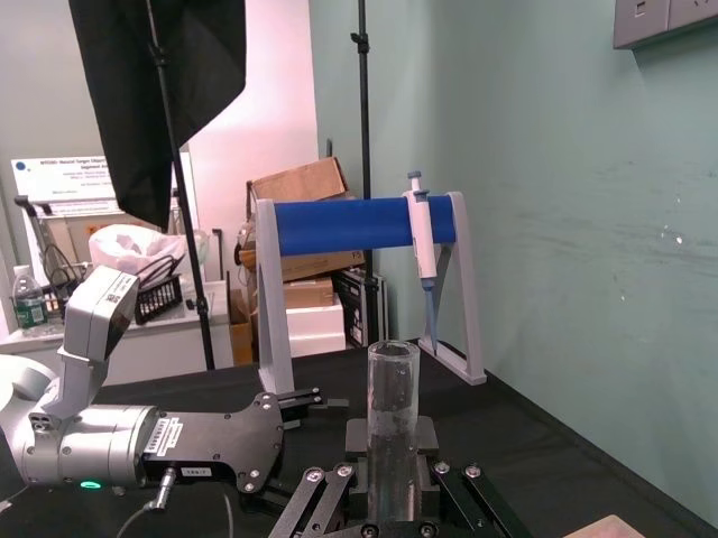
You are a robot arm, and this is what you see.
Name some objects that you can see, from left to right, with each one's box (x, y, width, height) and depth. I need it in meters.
1. white poster board: [11, 152, 188, 133], 2.422 m
2. plastic water bottle: [12, 266, 36, 70], 1.104 m
3. black plastic basket: [43, 279, 37, 43], 1.251 m
4. black softbox light: [70, 0, 176, 229], 1.097 m
5. white plastic bag: [89, 224, 97, 51], 1.356 m
6. black plastic basket: [135, 275, 47, 50], 1.212 m
7. cardboard box: [228, 290, 24, 75], 2.142 m
8. cardboard box: [284, 277, 49, 31], 1.801 m
9. cardboard box: [289, 332, 58, 27], 1.770 m
10. white and blue pipette: [404, 171, 34, 184], 0.598 m

